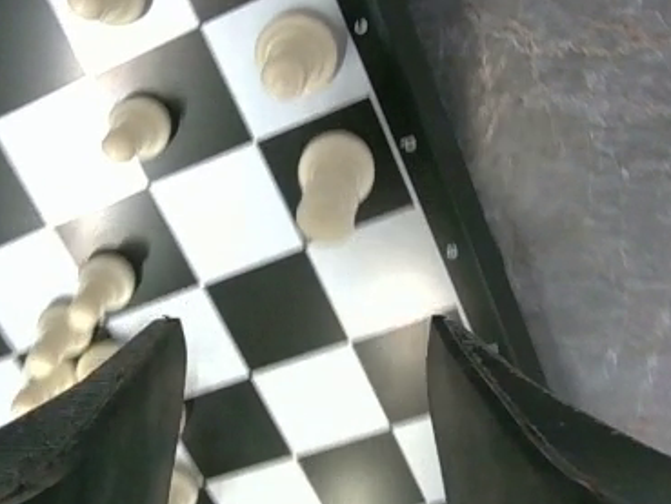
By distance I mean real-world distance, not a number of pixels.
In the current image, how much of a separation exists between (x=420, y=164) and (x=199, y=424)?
10.5 centimetres

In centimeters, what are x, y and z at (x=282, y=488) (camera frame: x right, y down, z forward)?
(-1.7, 7.4, 24.7)

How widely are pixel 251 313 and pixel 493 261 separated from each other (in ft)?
0.225

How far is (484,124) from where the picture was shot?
0.213m

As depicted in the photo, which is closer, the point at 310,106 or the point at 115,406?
the point at 115,406

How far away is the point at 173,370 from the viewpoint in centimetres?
13.7

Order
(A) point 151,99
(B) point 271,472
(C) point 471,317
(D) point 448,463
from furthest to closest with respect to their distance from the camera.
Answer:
(B) point 271,472 > (C) point 471,317 > (A) point 151,99 > (D) point 448,463

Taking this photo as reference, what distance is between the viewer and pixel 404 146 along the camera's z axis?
0.199m

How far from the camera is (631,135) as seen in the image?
0.212 metres

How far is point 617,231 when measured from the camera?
22.3cm

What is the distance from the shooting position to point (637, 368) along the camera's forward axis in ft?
0.790

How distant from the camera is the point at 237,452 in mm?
242

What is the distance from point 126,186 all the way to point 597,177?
12.8 centimetres

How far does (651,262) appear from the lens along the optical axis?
0.226 metres

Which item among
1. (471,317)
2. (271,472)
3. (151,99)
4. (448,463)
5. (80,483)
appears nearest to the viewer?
(80,483)

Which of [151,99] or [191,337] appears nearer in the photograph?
[151,99]

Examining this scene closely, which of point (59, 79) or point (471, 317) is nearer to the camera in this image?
point (59, 79)

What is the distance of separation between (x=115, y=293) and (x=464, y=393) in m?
0.126

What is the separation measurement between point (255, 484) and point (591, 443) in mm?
177

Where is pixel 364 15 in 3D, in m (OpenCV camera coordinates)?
(0.007, -0.056, 0.187)

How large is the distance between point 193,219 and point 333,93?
2.01 inches

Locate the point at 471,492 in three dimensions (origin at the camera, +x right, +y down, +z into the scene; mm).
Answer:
(19, 34, 110)

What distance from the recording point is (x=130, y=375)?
11.1 centimetres
